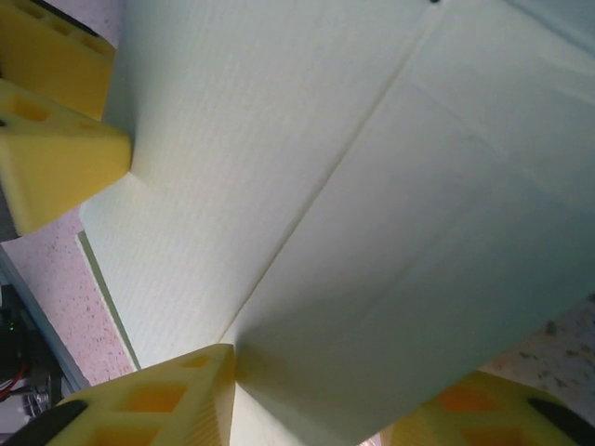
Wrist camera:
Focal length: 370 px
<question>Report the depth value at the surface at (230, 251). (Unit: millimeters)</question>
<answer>around 98 millimeters</answer>
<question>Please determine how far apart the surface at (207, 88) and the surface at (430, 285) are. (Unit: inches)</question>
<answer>around 3 inches</answer>
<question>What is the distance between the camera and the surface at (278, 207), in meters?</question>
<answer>around 0.08 meters</answer>
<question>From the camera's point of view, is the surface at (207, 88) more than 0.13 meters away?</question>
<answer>nope</answer>
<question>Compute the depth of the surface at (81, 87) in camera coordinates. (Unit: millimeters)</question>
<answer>around 148 millimeters</answer>
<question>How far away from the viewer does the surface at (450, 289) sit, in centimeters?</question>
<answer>around 6 centimeters</answer>
